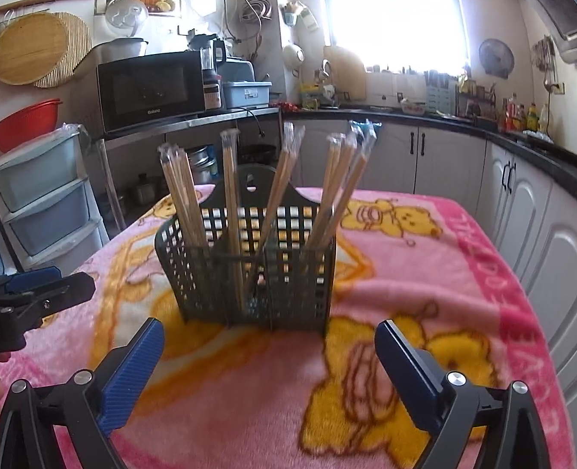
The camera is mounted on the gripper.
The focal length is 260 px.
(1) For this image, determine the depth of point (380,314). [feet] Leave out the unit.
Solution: 0.9
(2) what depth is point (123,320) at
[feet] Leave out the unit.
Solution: 0.9
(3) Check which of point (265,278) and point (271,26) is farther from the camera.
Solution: point (271,26)
